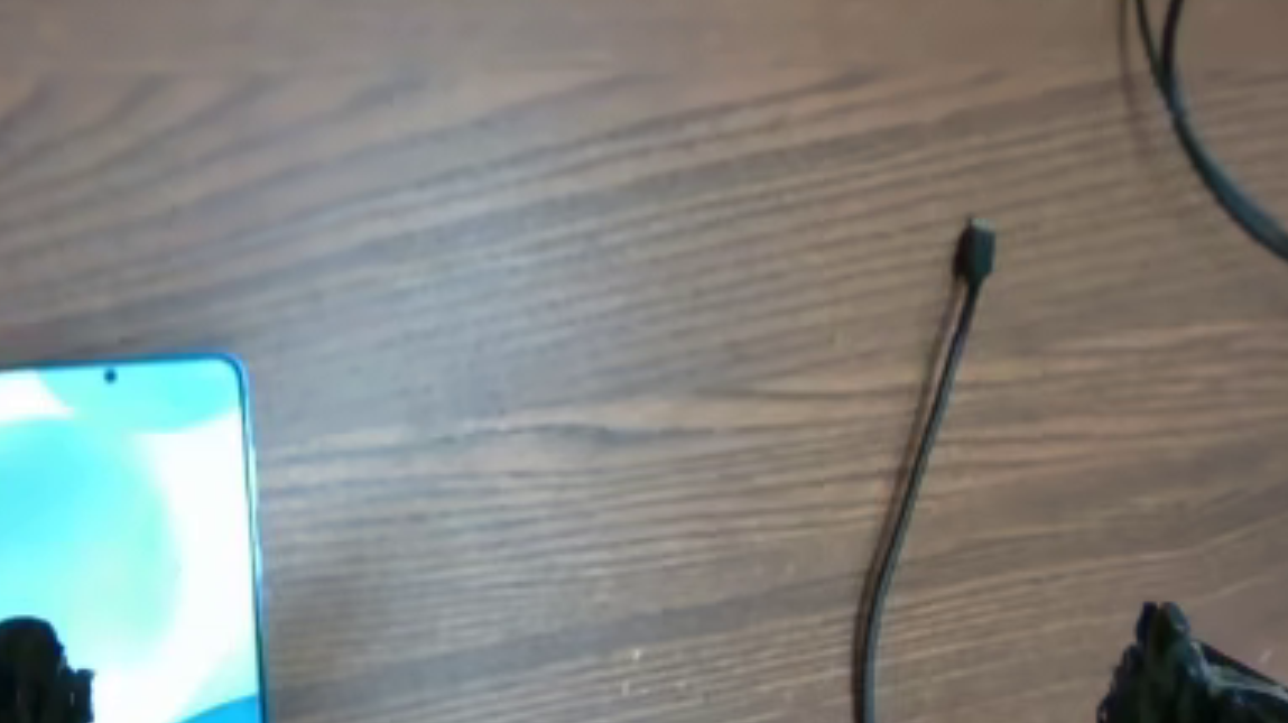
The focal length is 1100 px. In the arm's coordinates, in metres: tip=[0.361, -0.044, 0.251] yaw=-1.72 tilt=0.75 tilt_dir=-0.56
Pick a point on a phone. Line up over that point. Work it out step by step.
Phone: pixel (116, 543)
Where the gripper would land: (303, 573)
Error right in the image ~ -0.054 m
Error up in the image ~ 0.008 m
Image right, in the arm's axes = (cos(yaw), sin(yaw)) = (cos(-1.72), sin(-1.72)) = (-0.149, -0.989)
Image up, in the arm's axes = (-sin(yaw), cos(yaw)) = (0.989, -0.149)
Move = error right * image right + error up * image up = -0.054 * (-0.149, -0.989) + 0.008 * (0.989, -0.149) = (0.016, 0.052) m
New position = tip + move = (0.361, -0.044) + (0.016, 0.052) = (0.377, 0.008) m
Distance to move = sqrt(0.016**2 + 0.052**2) = 0.054 m
Already lined up (within 0.02 m)? 0.054 >= 0.02, so no
